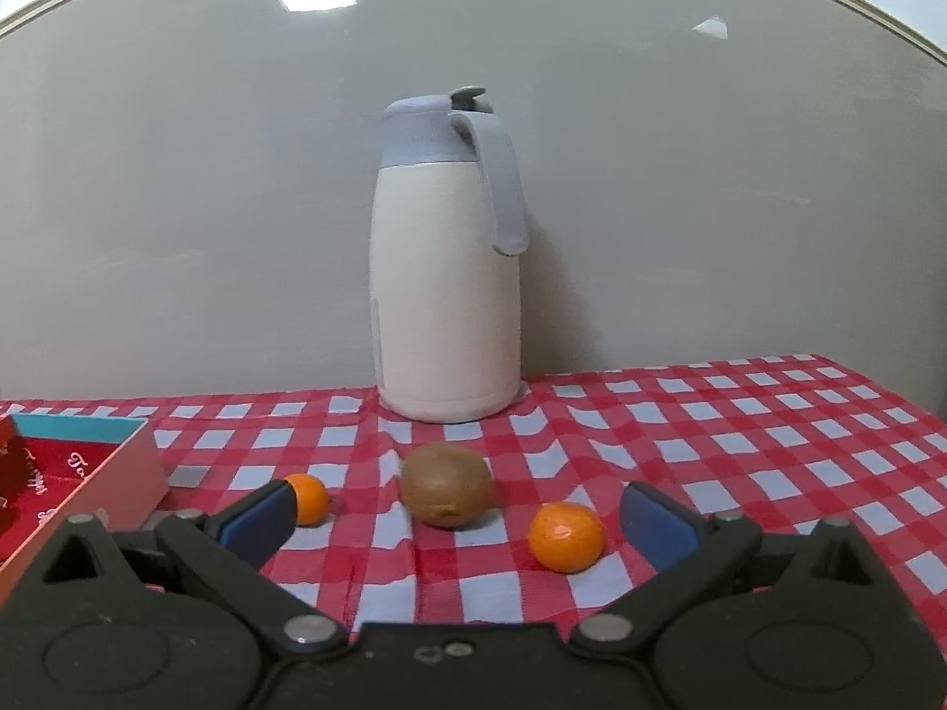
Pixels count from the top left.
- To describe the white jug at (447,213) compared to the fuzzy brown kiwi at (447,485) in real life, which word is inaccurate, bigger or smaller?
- Smaller.
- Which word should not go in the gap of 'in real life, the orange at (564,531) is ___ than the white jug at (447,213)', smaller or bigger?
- Bigger.
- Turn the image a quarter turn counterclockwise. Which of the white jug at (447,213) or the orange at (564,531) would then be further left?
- The white jug.
